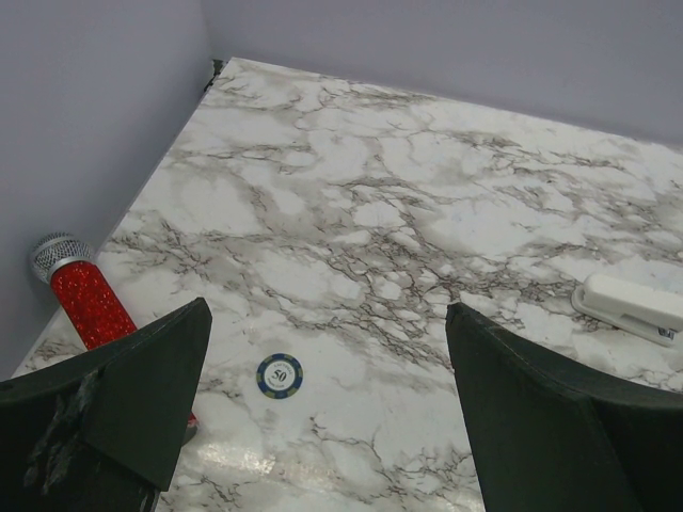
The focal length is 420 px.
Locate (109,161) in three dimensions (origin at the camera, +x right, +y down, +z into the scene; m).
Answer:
(-0.258, -0.109, 0.455)

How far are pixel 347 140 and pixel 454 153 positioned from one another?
14.1 cm

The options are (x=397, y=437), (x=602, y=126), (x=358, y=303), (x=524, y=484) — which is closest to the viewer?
(x=524, y=484)

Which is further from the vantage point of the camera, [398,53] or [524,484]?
[398,53]

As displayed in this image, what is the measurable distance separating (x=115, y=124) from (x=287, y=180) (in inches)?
7.72

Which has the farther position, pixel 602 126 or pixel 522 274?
pixel 602 126

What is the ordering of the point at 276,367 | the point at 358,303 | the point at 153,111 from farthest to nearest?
the point at 153,111
the point at 358,303
the point at 276,367

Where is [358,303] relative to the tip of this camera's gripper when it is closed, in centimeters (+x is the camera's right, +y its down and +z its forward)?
(2.0, 2.3, 26.0)

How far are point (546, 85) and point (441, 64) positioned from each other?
15.1 centimetres

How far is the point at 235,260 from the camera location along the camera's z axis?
425mm

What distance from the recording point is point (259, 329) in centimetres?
38.6

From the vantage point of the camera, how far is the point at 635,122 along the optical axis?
59.5 cm

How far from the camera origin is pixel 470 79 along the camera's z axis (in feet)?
1.957

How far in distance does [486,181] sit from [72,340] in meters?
0.476

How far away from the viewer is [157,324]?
0.119 meters

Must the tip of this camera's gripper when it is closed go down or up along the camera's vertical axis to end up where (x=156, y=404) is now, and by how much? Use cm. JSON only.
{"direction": "down", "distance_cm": 1.8}

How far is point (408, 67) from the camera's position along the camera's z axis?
60.2 cm

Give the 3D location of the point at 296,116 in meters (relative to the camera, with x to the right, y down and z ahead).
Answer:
(-0.065, -0.194, 0.562)

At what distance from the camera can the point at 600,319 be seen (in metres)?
0.419

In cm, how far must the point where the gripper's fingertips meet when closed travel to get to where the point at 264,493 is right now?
23.1

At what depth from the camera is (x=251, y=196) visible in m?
0.475

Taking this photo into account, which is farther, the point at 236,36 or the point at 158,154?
the point at 236,36

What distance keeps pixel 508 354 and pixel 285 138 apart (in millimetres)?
490

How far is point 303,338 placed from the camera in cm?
38.4

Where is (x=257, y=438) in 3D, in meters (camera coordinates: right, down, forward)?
(-0.069, 0.142, 0.333)

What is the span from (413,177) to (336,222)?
12.2cm

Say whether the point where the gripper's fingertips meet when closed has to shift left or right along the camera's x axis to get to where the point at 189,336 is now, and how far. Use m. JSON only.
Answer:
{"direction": "left", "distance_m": 0.042}
